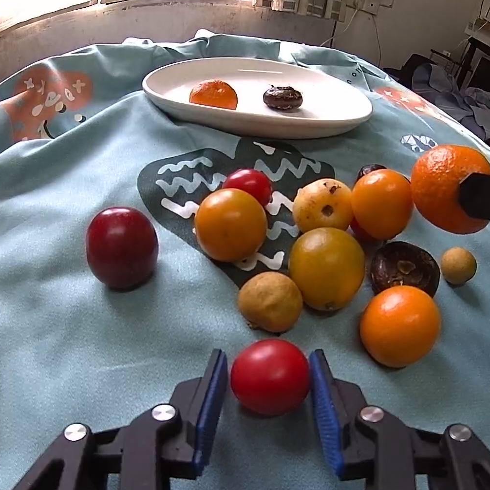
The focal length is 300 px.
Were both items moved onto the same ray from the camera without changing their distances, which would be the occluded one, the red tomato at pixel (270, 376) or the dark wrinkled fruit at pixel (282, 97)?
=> the dark wrinkled fruit
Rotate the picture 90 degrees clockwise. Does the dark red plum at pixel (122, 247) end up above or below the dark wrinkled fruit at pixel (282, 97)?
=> above
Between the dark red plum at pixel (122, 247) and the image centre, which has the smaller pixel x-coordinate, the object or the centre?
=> the object
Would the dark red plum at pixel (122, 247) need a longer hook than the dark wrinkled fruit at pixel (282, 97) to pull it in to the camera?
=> no
